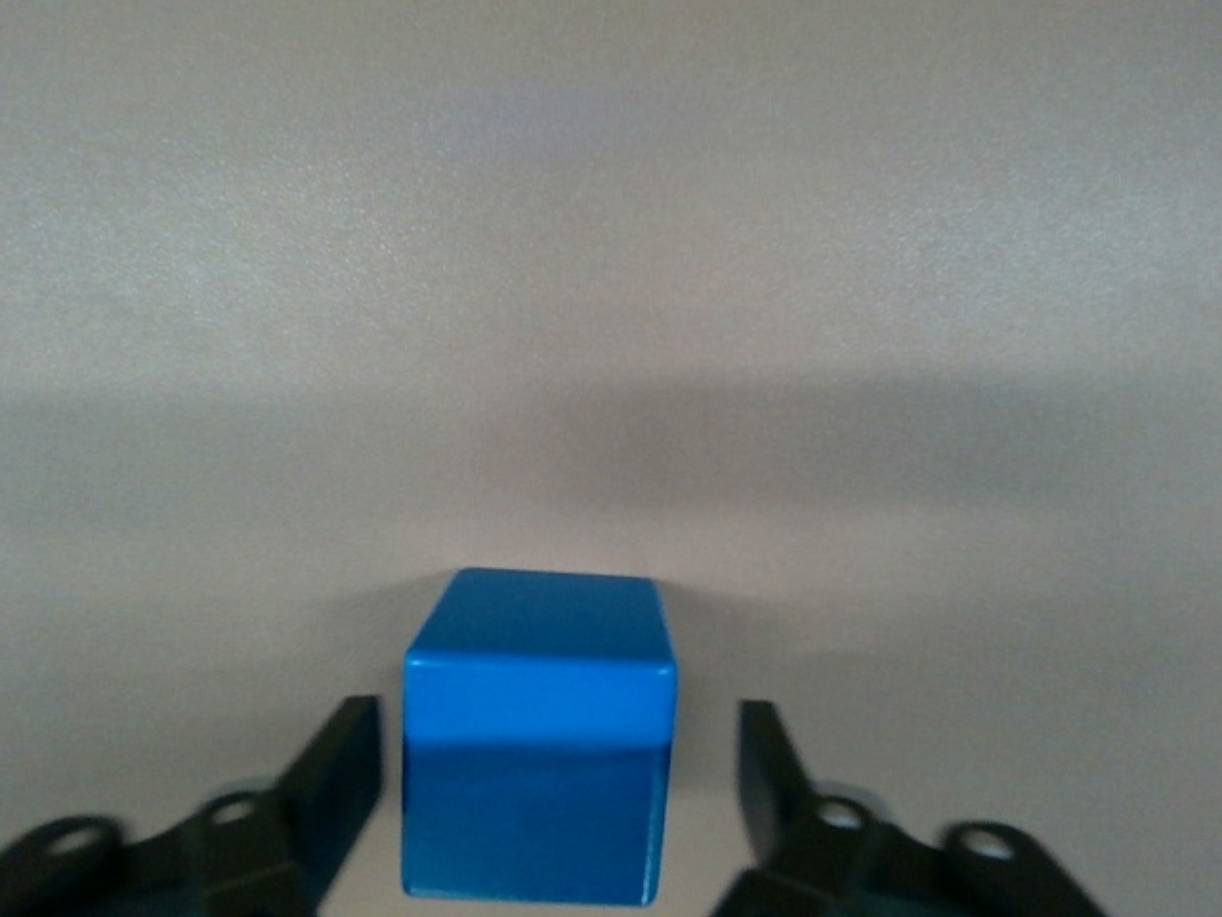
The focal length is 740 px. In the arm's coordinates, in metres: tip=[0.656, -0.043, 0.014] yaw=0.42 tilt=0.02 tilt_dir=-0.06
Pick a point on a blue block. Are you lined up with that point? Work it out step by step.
Blue block: at (539, 755)
Spot straight below the gripper: (567, 730)
Error right in the picture ≈ -0.004 m
Error up in the picture ≈ 0.011 m, ignoring height (the point only appears below the landing spot because of the viewpoint)
Picture right, in the arm's axes = (cos(yaw), sin(yaw)) = (cos(0.42), sin(0.42)) = (0.913, 0.408)
Picture up, in the arm's axes = (-sin(yaw), cos(yaw)) = (-0.408, 0.913)
Move = error right × picture right + error up × picture up = -0.004 × (0.913, 0.408) + 0.011 × (-0.408, 0.913) = (-0.008, 0.008) m
Goal = tip + move = (0.656, -0.043) + (-0.008, 0.008) = (0.648, -0.035) m
Distance to move = √((-0.008)² + 0.008²) = 0.011 m
Lined up (within 0.02 m)? 0.011 < 0.02, so yes
